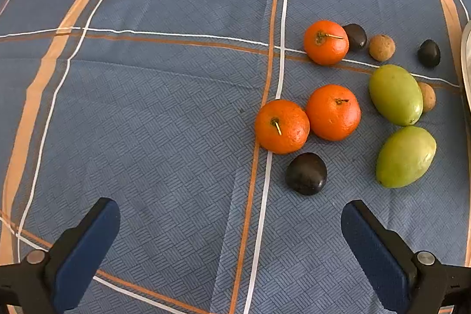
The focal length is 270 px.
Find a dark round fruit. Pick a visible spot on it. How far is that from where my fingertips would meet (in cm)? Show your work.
Where the fingertips would meet: at (227, 190), depth: about 13.1 cm
Dark round fruit: at (306, 173), depth: about 16.5 cm
Ahead = object depth - fingertip depth = 16.5 - 13.1 = 3.4 cm
Right of the fingertips: about 5.1 cm
Down from the fingertips: about -0.1 cm
Total distance = sqrt(ahead^2 + right^2 + down^2) = sqrt(3.4^2 + 5.1^2 + (-0.1)^2) = 6.1 cm
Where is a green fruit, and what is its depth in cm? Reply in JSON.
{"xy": [408, 152], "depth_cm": 14.8}
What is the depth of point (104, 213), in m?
0.087
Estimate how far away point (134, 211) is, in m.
0.179
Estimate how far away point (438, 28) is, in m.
0.212
